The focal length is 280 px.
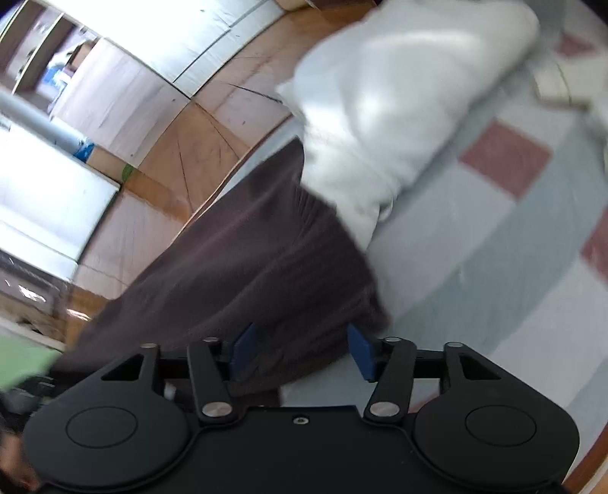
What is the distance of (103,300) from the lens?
0.715m

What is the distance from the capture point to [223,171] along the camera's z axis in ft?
1.583

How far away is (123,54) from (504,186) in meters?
1.518

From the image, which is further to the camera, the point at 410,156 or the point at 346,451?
the point at 410,156

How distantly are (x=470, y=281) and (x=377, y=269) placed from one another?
7.3 cm

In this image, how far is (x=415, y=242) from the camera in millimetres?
200

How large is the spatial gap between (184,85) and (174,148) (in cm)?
55.7

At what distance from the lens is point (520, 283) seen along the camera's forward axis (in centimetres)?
14.0

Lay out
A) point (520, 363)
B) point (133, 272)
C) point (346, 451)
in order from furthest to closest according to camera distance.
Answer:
point (133, 272)
point (520, 363)
point (346, 451)

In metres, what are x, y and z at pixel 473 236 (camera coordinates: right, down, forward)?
(0.123, -0.020, 0.172)

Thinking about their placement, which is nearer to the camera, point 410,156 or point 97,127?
point 410,156

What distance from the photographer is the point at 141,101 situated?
1.062 metres

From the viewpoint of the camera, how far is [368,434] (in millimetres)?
50

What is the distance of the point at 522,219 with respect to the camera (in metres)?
0.151

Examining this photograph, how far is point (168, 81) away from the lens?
105.7 cm

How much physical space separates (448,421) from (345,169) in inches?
7.58

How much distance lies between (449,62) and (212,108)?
80.6cm

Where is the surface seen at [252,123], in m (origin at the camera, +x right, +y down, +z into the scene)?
(-0.092, -0.278, 0.506)

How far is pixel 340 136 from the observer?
21.1 cm

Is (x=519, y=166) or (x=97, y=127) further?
(x=97, y=127)

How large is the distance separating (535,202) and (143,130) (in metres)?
1.536

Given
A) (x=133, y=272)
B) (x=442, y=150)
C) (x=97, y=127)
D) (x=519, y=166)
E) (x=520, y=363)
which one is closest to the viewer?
(x=520, y=363)

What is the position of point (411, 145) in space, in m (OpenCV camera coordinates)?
(0.089, -0.094, 0.198)
